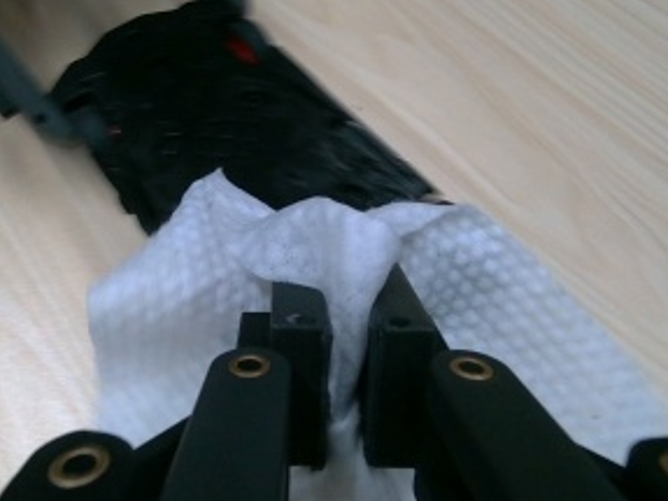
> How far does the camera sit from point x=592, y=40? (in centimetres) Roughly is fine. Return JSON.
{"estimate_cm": 23}
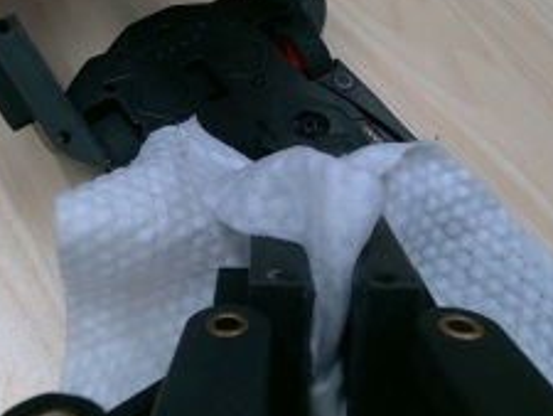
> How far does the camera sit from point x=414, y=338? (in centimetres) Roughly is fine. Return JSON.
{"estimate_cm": 7}
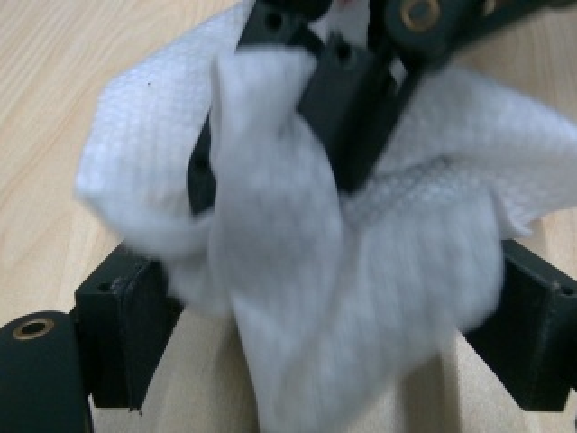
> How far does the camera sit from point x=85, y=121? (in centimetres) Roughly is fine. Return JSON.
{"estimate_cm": 17}
